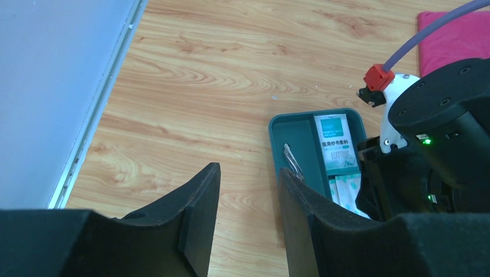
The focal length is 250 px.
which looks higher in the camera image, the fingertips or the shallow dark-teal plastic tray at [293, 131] the shallow dark-teal plastic tray at [293, 131]
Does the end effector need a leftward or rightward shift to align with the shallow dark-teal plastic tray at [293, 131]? right
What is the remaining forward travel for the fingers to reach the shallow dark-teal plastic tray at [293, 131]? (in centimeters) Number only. 20.7
